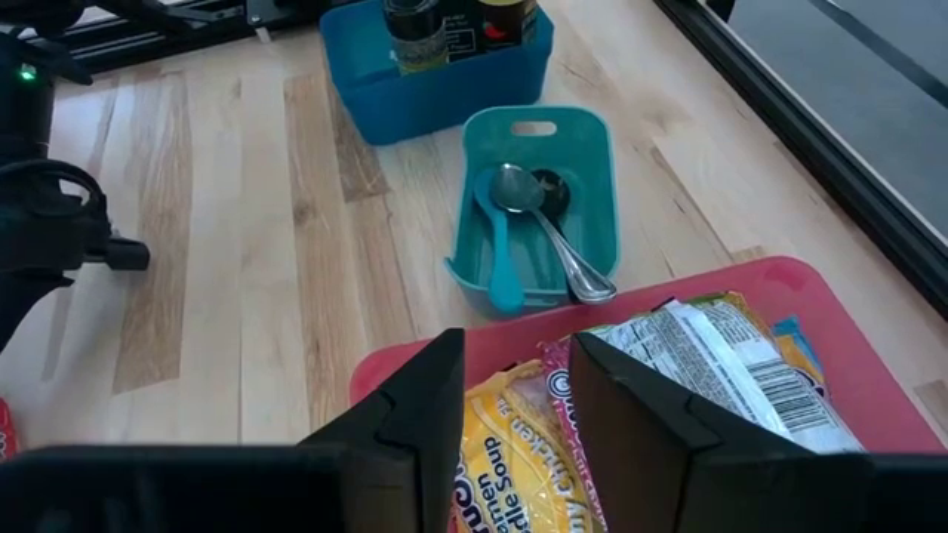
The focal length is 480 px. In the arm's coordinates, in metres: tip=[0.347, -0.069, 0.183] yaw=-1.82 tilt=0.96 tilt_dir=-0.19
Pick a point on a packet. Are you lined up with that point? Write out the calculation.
Packet: at (519, 486)
Spot straight below the gripper: (522, 482)
Error right in the image ≈ -0.003 m
Error up in the image ≈ -0.002 m
Image right, in the arm's axes = (cos(yaw), sin(yaw)) = (cos(-1.82), sin(-1.82)) = (-0.247, -0.969)
Image up, in the arm's axes = (-sin(yaw), cos(yaw)) = (0.969, -0.247)
Move = error right · image right + error up · image up = -0.003 · (-0.247, -0.969) + (-0.002) · (0.969, -0.247) = (-0.001, 0.003) m
New position = tip + move = (0.347, -0.069) + (-0.001, 0.003) = (0.346, -0.066) m
Length of the move = √((-0.001)² + 0.003²) = 0.003 m
Lined up (within 0.02 m)? 0.003 < 0.02, so yes
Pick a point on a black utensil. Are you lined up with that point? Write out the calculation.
Black utensil: at (554, 185)
Spot straight below the gripper: (522, 482)
Error right in the image ≈ 0.037 m
Error up in the image ≈ 0.218 m
Image right, in the arm's axes = (cos(yaw), sin(yaw)) = (cos(-1.82), sin(-1.82)) = (-0.247, -0.969)
Image up, in the arm's axes = (-sin(yaw), cos(yaw)) = (0.969, -0.247)
Move = error right · image right + error up · image up = 0.037 · (-0.247, -0.969) + 0.218 · (0.969, -0.247) = (0.202, -0.090) m
New position = tip + move = (0.347, -0.069) + (0.202, -0.090) = (0.549, -0.159) m
Length of the move = √(0.202² + (-0.090)²) = 0.221 m
Lined up (within 0.02 m)? 0.221 ≥ 0.02, so no
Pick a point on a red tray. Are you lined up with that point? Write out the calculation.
Red tray: at (785, 289)
Spot straight below the gripper: (522, 482)
Error right in the image ≈ 0.148 m
Error up in the image ≈ 0.091 m
Image right, in the arm's axes = (cos(yaw), sin(yaw)) = (cos(-1.82), sin(-1.82)) = (-0.247, -0.969)
Image up, in the arm's axes = (-sin(yaw), cos(yaw)) = (0.969, -0.247)
Move = error right · image right + error up · image up = 0.148 · (-0.247, -0.969) + 0.091 · (0.969, -0.247) = (0.052, -0.166) m
New position = tip + move = (0.347, -0.069) + (0.052, -0.166) = (0.399, -0.235) m
Length of the move = √(0.052² + (-0.166)²) = 0.174 m
Lined up (within 0.02 m)? 0.174 ≥ 0.02, so no
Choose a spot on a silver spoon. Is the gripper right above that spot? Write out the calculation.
Silver spoon: at (514, 187)
Spot straight below the gripper: (522, 482)
Error right in the image ≈ 0.006 m
Error up in the image ≈ 0.213 m
Image right, in the arm's axes = (cos(yaw), sin(yaw)) = (cos(-1.82), sin(-1.82)) = (-0.247, -0.969)
Image up, in the arm's axes = (-sin(yaw), cos(yaw)) = (0.969, -0.247)
Move = error right · image right + error up · image up = 0.006 · (-0.247, -0.969) + 0.213 · (0.969, -0.247) = (0.205, -0.058) m
New position = tip + move = (0.347, -0.069) + (0.205, -0.058) = (0.552, -0.127) m
Length of the move = √(0.205² + (-0.058)²) = 0.213 m
Lined up (within 0.02 m)? 0.213 ≥ 0.02, so no
